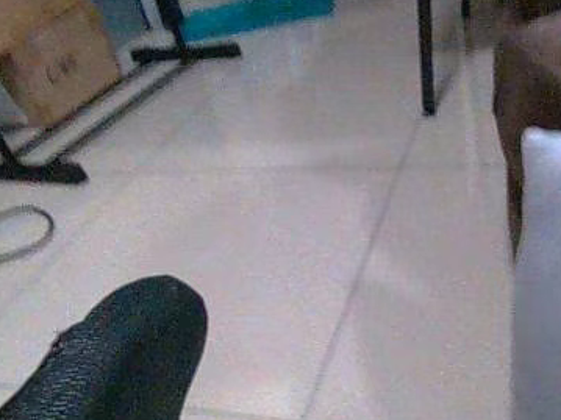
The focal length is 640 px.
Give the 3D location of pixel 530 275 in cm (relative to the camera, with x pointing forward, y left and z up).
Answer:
(42.2, -17.3, -4.5)

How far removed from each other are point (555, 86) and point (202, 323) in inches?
19.62

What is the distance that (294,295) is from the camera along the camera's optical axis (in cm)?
89.4

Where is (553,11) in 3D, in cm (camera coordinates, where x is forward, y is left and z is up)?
(57.0, -24.9, 18.1)

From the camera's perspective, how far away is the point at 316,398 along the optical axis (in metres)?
0.740

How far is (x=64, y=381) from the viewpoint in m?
0.069

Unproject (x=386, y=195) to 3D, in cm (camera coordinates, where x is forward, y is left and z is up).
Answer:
(103.7, -17.6, 2.2)

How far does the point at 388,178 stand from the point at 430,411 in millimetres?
485

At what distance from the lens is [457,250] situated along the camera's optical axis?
2.904 ft

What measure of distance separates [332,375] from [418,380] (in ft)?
0.347

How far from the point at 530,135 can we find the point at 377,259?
1.534 ft

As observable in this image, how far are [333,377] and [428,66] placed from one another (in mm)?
676

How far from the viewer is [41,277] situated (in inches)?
42.97

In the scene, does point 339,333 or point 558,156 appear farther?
point 339,333

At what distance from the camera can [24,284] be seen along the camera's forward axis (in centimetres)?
108.1

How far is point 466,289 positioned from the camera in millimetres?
821

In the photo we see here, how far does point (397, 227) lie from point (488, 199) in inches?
5.95

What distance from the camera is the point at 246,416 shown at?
2.452 ft

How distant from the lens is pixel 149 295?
0.080 meters
